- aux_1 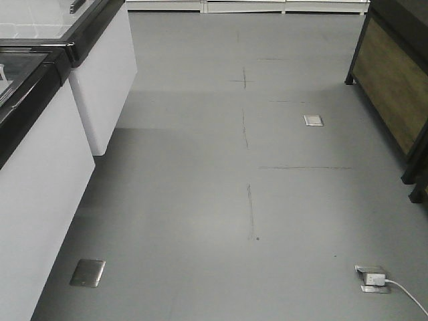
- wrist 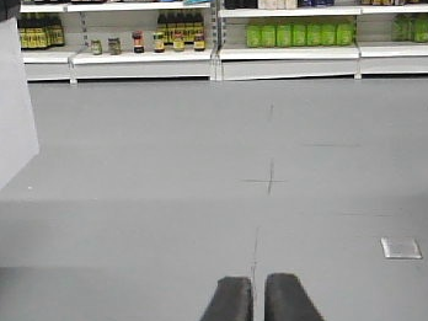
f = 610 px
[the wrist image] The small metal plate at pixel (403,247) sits 1.94 metres from the camera.
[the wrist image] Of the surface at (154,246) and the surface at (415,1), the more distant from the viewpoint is the surface at (415,1).
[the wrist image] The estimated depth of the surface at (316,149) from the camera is 2.77 metres.
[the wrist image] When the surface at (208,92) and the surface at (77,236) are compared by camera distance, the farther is the surface at (208,92).
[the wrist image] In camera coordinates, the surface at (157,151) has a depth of 2.84 metres.
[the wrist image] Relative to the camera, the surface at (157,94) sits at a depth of 3.72 metres.
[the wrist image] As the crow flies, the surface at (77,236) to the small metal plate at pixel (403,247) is 1.09 metres.
